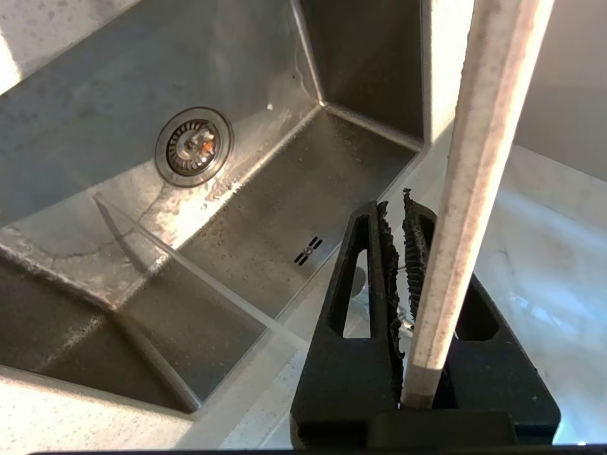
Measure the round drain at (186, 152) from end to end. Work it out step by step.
Actual span: about 11.6 cm
Endpoints: (163, 176), (223, 116)
Span in the image = sqrt((223 - 163)^2 + (176 - 116)^2) = 85 px
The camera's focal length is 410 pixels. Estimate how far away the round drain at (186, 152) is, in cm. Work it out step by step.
Depth = focal length * actual span / span in the image = 410 * 11.6 / 85 = 56.0 cm
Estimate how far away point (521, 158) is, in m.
0.75
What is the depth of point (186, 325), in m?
0.55
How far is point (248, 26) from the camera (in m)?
0.53
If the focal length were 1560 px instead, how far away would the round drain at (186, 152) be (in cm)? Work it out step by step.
Depth = focal length * actual span / span in the image = 1560 * 11.6 / 85 = 212.9 cm
